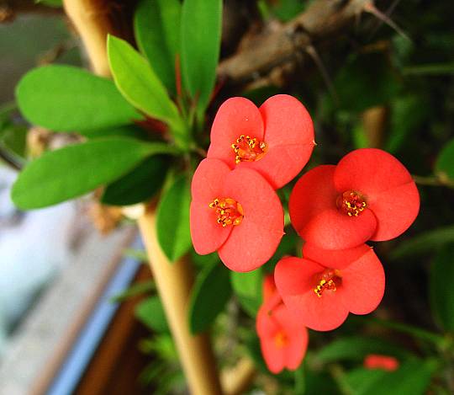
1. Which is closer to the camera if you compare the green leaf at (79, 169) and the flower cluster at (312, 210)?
flower cluster
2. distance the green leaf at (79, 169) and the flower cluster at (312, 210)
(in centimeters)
5.5
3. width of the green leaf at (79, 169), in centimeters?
0.9
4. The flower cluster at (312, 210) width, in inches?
1.3
